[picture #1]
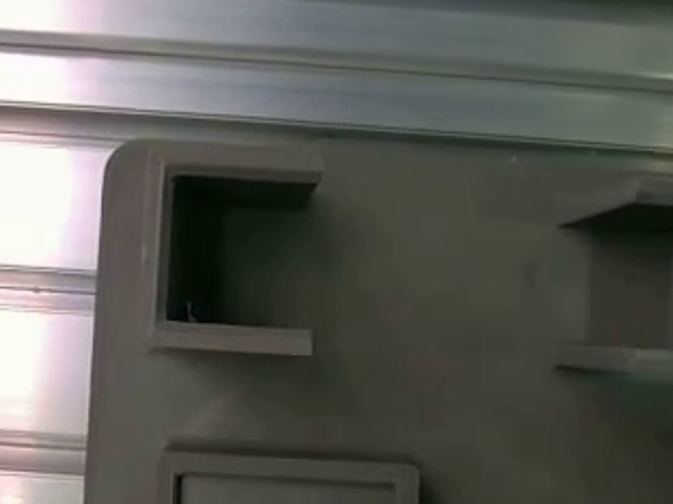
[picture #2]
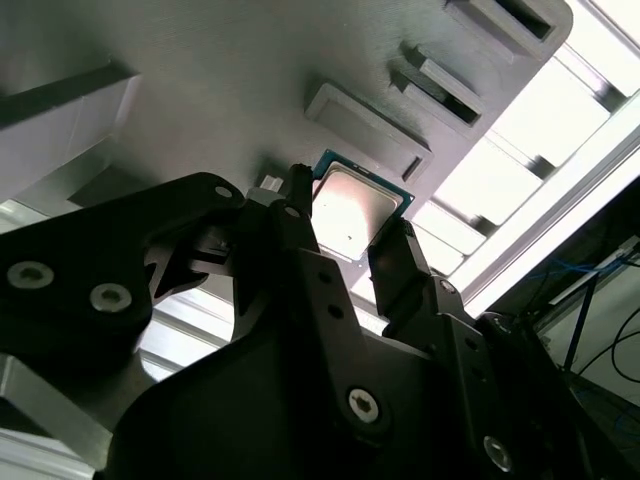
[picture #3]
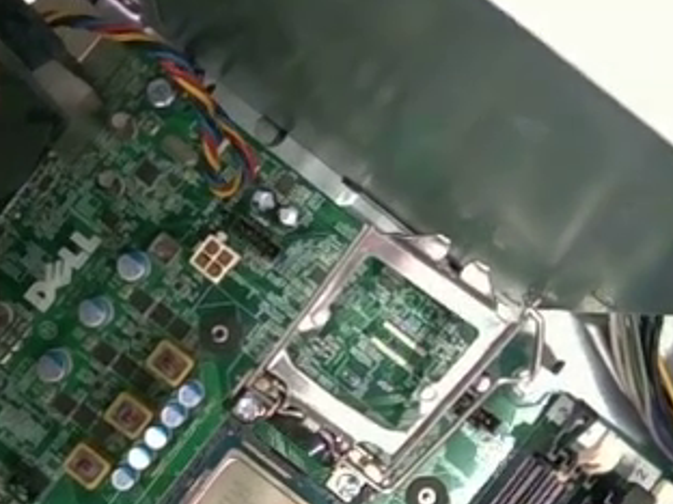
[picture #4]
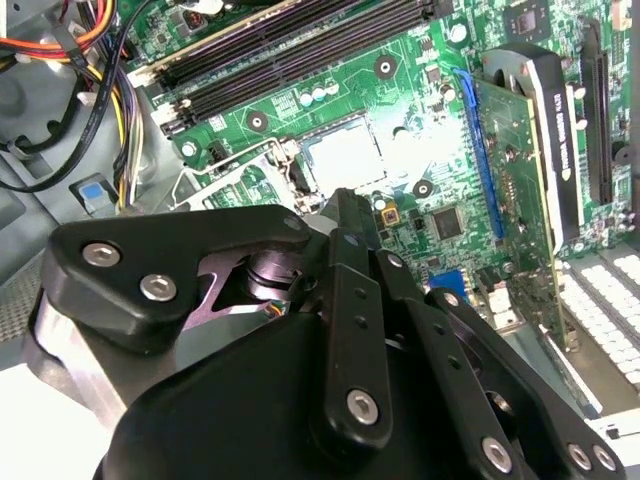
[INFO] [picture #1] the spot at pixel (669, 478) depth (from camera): 0.21 m
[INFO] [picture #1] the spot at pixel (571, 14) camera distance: 0.22 m
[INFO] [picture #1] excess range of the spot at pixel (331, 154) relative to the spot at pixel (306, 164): 0.04 m
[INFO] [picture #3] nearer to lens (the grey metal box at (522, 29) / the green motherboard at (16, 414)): The grey metal box
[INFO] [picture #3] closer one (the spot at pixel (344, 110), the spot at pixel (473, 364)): The spot at pixel (344, 110)
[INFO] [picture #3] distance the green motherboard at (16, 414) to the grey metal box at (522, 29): 0.18 m
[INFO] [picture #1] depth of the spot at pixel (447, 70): 0.22 m
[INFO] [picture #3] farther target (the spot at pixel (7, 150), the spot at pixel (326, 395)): The spot at pixel (326, 395)
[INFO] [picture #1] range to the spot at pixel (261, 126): 0.21 m
